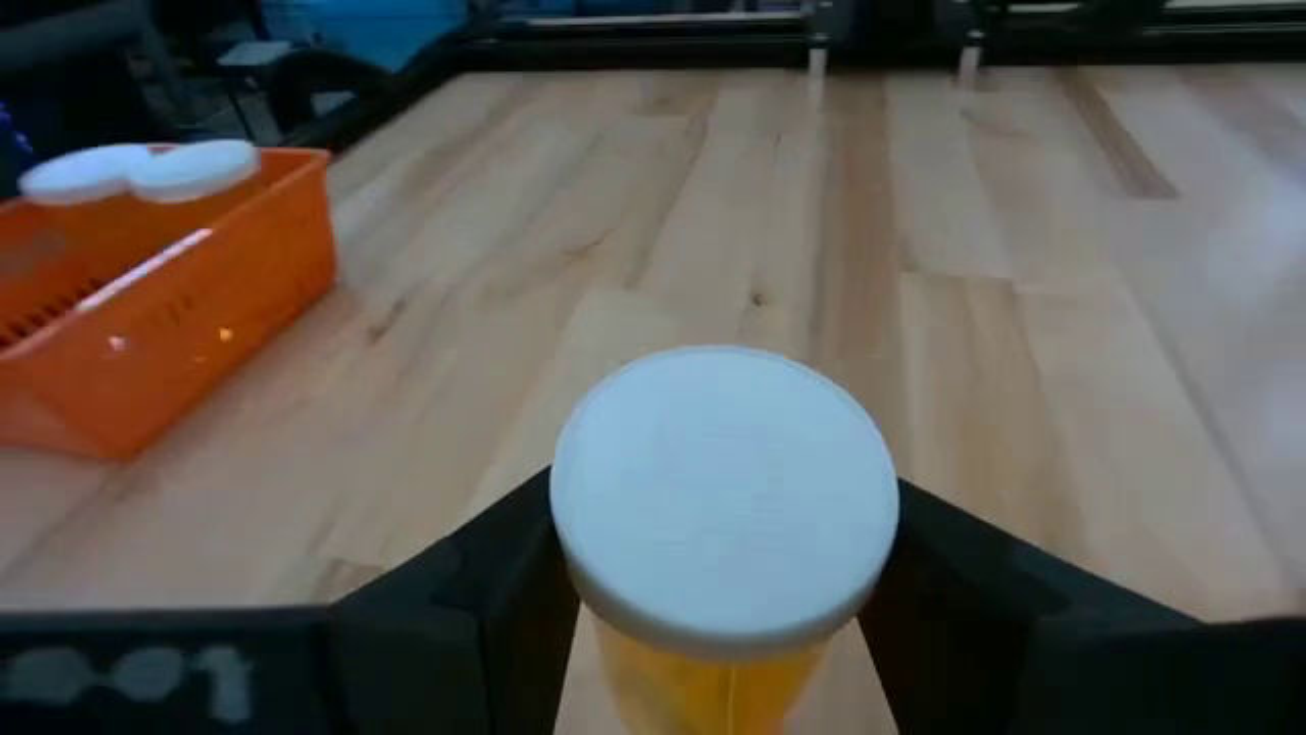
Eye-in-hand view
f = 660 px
Give me the width of the white cap, please.
a) 2 centimeters b) 1 centimeter c) 4 centimeters
c
How far does the camera sit from the white cap?
a) 8 centimeters b) 17 centimeters
a
Find the distance between the basket and the camera.
a) 74 centimeters b) 22 centimeters c) 12 centimeters d) 40 centimeters
b
